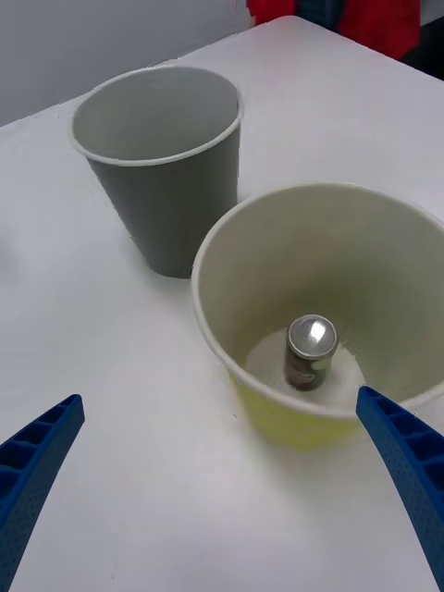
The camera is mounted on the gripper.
- the can at column 308, row 351 depth estimate: 34.6 centimetres
- the surface at column 271, row 311 camera distance: 45.3 centimetres
- the surface at column 199, row 458 depth: 41.4 centimetres
